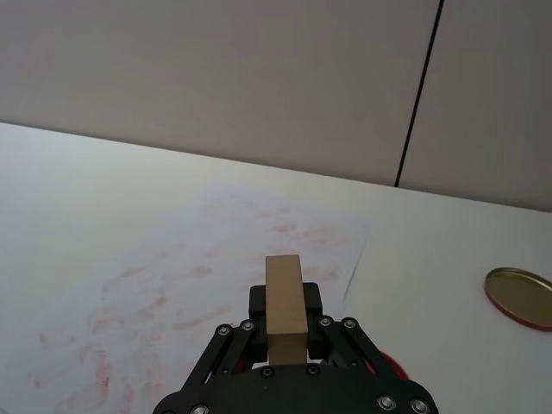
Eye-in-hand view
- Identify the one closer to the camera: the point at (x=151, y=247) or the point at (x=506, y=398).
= point at (x=506, y=398)
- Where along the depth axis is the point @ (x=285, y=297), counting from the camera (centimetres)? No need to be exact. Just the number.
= 16
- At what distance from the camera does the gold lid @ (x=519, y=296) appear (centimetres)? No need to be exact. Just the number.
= 29
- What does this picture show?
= A black robot gripper holds a tan block over a white table, where there is a large sheet of paper with reddish smudges and a round metal lid off to the right.
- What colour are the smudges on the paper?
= The smudges are a pale red.
